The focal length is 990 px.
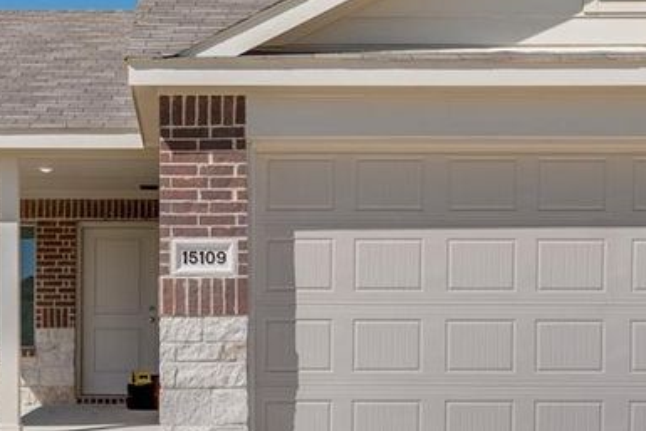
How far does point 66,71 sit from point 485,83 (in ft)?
20.2

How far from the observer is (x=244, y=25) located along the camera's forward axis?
832 centimetres

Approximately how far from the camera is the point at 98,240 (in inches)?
581

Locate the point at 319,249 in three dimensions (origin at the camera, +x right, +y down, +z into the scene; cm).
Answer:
(-2, 28, 856)

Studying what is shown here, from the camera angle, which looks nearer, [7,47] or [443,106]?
[443,106]

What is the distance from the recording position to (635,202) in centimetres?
829

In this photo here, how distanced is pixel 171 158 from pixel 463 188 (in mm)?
2440

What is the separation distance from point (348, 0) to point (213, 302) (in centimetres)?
274

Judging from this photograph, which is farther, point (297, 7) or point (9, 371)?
point (9, 371)

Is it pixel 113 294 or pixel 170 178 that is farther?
pixel 113 294

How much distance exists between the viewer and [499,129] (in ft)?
27.1

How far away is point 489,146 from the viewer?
8.40m

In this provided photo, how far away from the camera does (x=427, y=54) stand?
27.5ft

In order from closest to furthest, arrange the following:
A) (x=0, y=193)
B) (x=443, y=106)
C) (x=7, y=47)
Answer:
(x=443, y=106) < (x=0, y=193) < (x=7, y=47)

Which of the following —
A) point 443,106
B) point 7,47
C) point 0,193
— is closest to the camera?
point 443,106

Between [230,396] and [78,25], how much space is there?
763 cm

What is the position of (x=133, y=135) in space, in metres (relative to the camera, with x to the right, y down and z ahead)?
(-1.91, -0.83, 10.60)

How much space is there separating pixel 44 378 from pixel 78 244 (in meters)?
1.94

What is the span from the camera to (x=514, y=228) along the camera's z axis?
8.41 m

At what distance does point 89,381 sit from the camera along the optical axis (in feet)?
48.3

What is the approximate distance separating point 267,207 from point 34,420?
5.69 metres

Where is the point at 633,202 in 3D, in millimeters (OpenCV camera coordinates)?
(2670, -118, 8292)

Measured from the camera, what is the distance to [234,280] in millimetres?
8385
